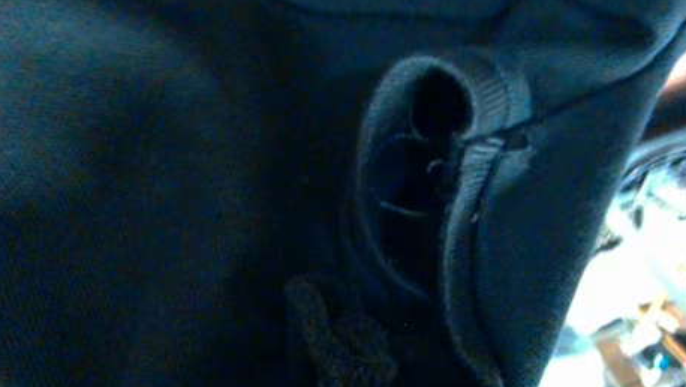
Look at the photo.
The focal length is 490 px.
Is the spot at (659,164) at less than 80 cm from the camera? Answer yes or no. Yes
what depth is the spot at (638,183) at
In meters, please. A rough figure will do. 0.36 m
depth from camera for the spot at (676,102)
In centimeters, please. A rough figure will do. 34 cm
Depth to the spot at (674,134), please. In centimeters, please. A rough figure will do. 33 cm
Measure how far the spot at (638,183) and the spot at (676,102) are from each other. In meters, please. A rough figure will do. 0.06 m
